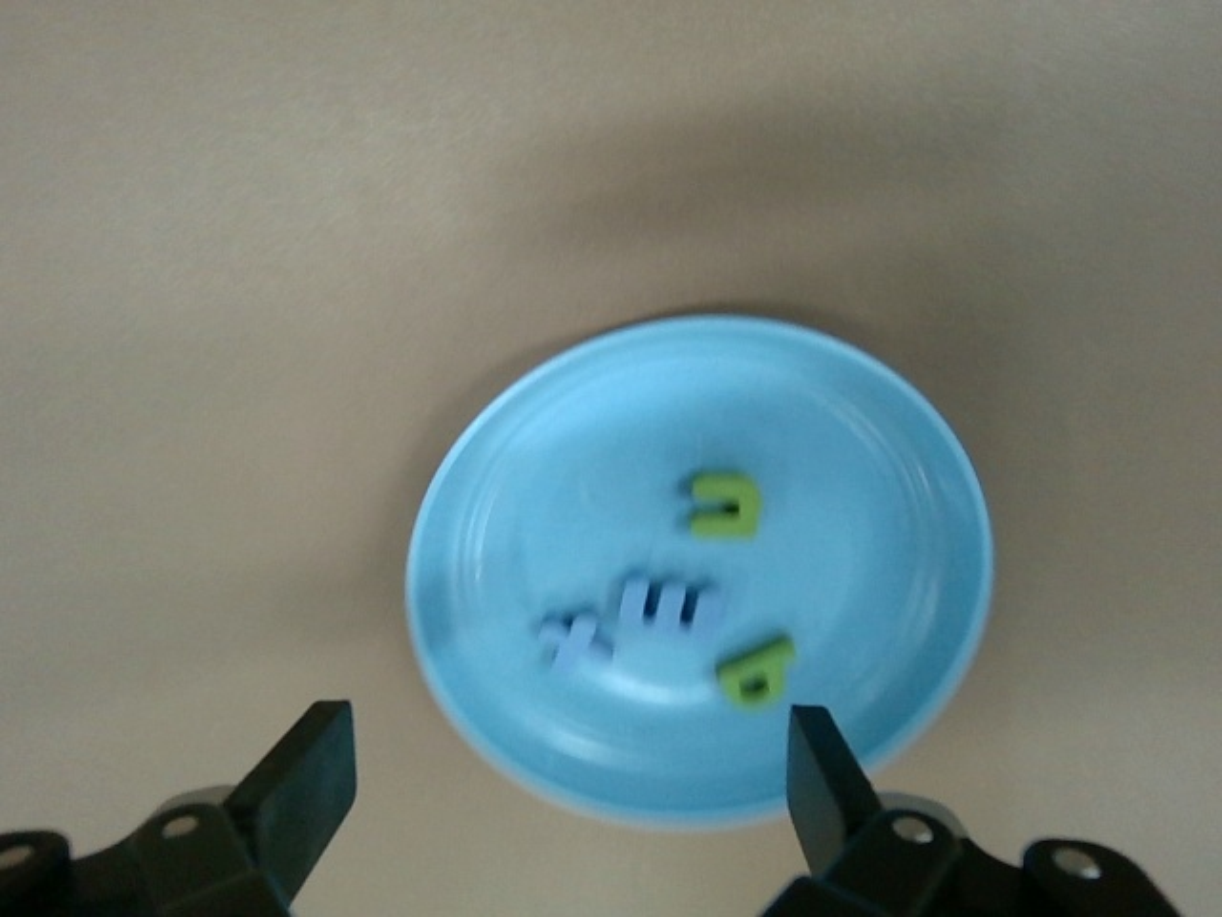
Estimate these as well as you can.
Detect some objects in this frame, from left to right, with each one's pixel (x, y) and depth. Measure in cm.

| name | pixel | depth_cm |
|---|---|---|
| blue plate | [663, 539] | 27.1 |
| green letter | [728, 505] | 26.5 |
| green letter | [755, 677] | 29.2 |

